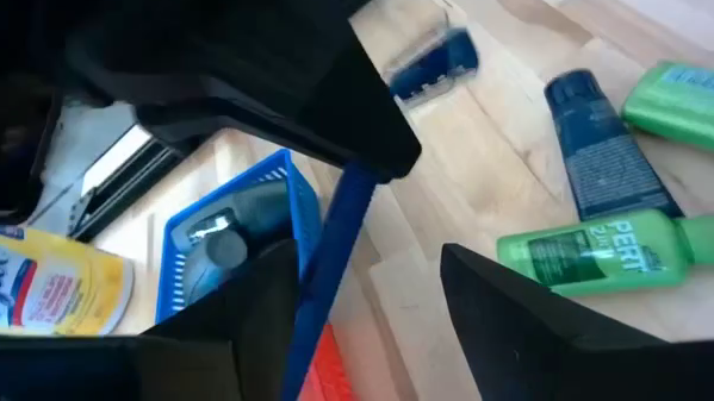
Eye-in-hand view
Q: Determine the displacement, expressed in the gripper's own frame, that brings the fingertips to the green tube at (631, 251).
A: 5.1 inches to the right, 1.3 inches down and 2.5 inches forward
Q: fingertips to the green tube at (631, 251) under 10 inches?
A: Yes
